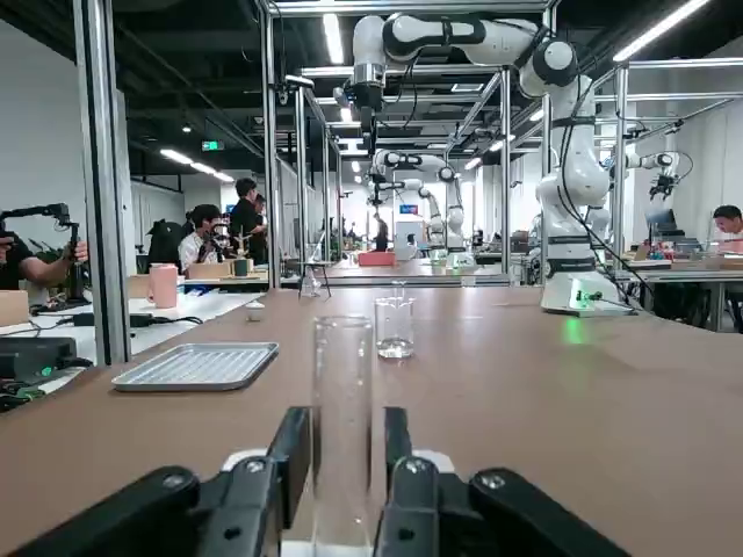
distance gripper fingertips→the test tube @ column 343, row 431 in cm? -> 2.4 cm
